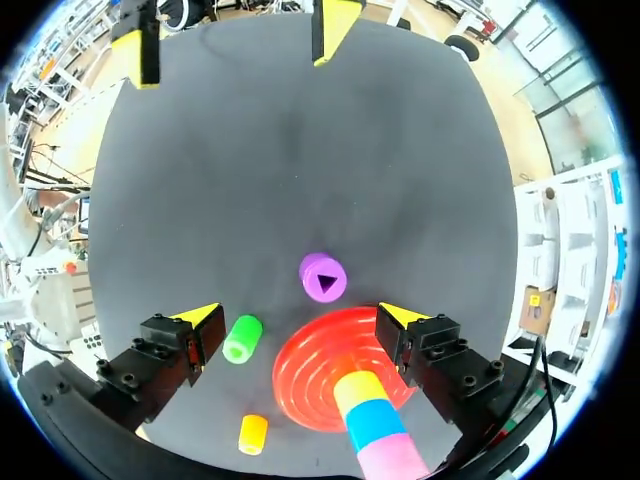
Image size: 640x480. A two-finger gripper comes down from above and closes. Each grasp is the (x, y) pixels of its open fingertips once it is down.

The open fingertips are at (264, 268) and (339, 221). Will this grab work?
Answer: No

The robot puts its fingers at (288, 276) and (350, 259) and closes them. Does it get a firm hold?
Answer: Yes

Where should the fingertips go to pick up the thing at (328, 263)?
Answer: [[294, 289], [346, 256]]

